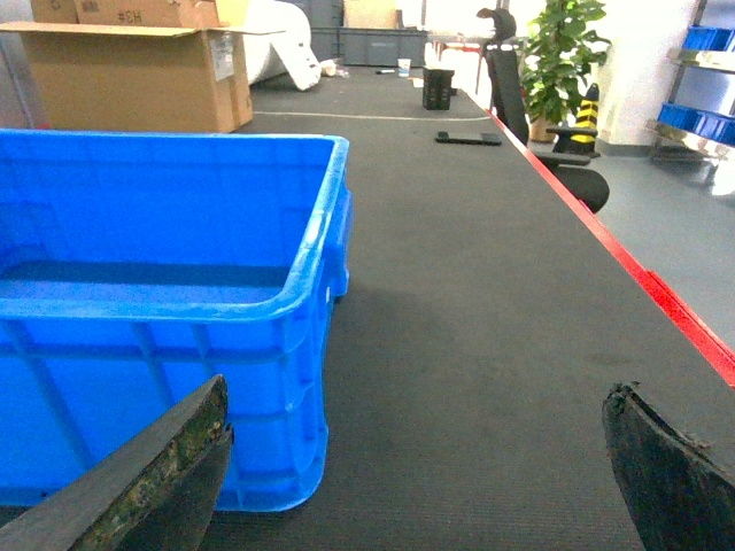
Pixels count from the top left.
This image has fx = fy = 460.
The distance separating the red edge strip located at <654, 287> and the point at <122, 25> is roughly 123.9 cm.
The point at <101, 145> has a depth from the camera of 48.8 cm.
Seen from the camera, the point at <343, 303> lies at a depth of 53.1 cm.
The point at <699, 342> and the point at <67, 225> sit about 72.1 cm from each other.
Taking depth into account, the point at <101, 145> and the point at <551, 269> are 56.3 cm apart.
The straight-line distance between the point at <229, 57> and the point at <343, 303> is 95.5 cm.
